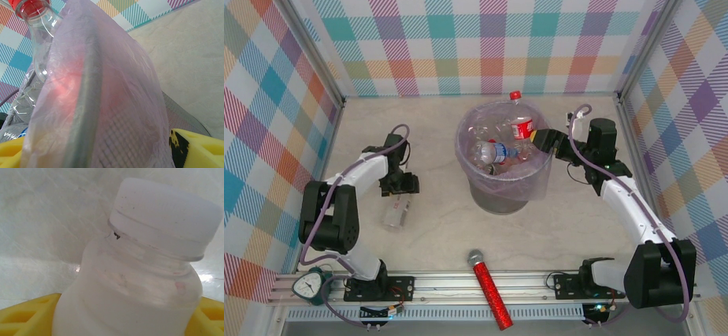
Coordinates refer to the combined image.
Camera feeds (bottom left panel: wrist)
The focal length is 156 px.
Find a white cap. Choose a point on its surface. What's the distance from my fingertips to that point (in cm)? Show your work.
Where the fingertips would meet: at (116, 300), depth ≈ 9.3 cm
White cap: at (164, 221), depth ≈ 9.2 cm
Ahead = object depth − fingertip depth = 9.2 − 9.3 = -0.1 cm
Right of the fingertips ≈ 2.9 cm
Down from the fingertips ≈ -4.7 cm
Straight-line distance = √(ahead² + right² + down²) = √((-0.1)² + 2.9² + (-4.7)²) = 5.5 cm
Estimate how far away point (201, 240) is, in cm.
10.5
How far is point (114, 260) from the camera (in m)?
0.081
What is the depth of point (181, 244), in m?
0.097
